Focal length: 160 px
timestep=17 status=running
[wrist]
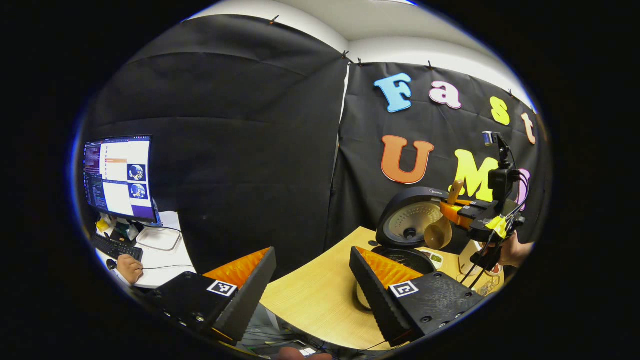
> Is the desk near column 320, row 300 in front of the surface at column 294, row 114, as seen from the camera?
yes
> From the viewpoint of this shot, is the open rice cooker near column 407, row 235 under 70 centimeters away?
yes
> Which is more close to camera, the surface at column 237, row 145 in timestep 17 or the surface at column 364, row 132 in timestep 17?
surface at column 237, row 145 in timestep 17
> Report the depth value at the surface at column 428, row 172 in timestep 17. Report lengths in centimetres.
77.0
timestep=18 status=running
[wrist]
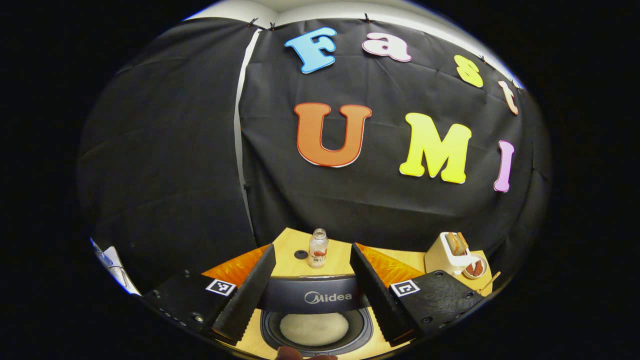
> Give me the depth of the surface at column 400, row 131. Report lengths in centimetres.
55.6
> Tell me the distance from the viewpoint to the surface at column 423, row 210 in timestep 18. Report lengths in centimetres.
58.1
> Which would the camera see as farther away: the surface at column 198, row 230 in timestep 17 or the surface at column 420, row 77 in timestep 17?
surface at column 420, row 77 in timestep 17
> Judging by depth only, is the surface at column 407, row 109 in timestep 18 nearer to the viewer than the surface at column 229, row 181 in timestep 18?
yes
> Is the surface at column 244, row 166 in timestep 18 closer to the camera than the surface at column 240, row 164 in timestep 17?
no
